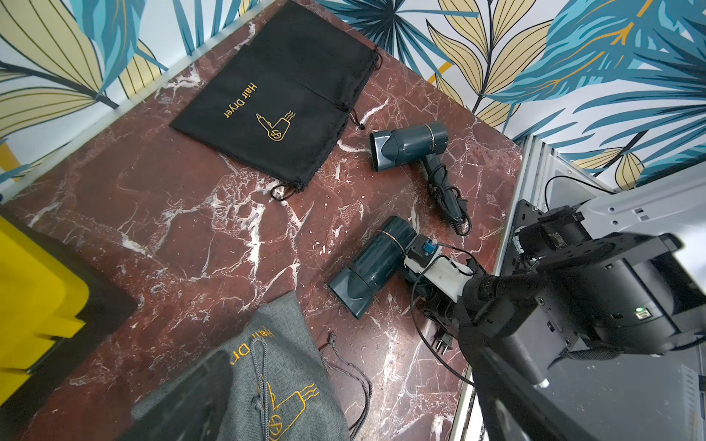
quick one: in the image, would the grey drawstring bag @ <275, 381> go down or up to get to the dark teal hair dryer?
Up
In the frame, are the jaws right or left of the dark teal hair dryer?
Left
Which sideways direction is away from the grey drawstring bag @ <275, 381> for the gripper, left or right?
Right
